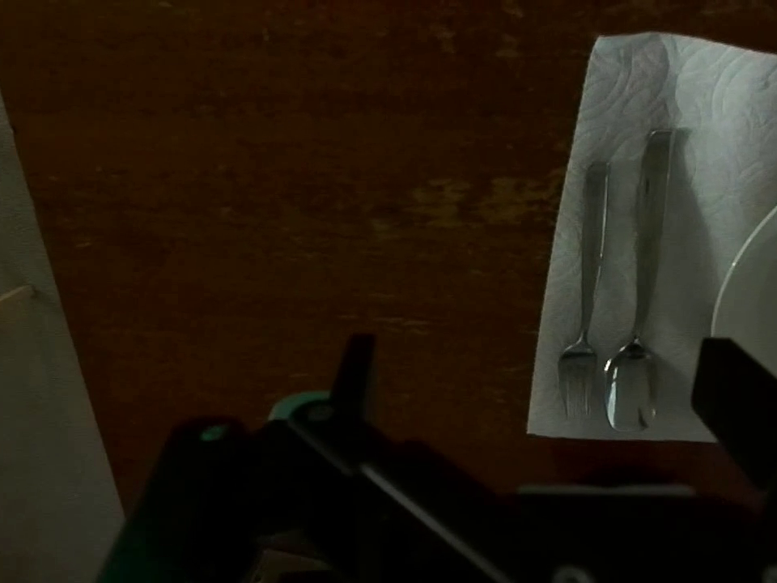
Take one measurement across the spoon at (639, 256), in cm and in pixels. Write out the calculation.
Physical size ≈ 19.0 cm
Opposite edges: (627, 430), (647, 144)
Apparent size = √((647 − 627)² + (430 − 144)²) = 287 px
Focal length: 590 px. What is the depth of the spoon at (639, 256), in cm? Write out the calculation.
Depth = focal length × physical size / apparent size = 590 × 19.0 / 287 = 39.1 cm
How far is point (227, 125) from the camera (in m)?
0.34
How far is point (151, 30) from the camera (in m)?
0.32
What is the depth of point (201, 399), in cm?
43.9
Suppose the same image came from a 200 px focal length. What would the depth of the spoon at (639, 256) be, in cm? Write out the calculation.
Depth = focal length × physical size / apparent size = 200 × 19.0 / 287 = 13.2 cm
